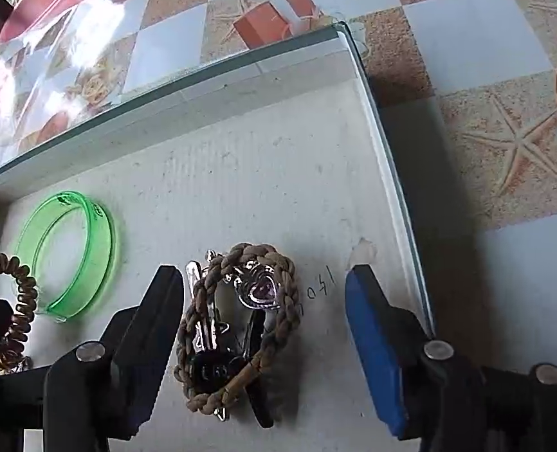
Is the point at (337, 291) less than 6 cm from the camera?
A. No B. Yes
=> A.
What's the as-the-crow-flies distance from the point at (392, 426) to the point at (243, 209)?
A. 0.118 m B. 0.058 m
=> A.
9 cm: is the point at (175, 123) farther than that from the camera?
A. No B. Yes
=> B.
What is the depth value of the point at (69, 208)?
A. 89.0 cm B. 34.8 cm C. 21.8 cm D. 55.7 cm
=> C.
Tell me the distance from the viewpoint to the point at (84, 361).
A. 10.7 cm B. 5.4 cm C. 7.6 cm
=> C.
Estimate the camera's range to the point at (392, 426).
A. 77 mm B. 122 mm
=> A.
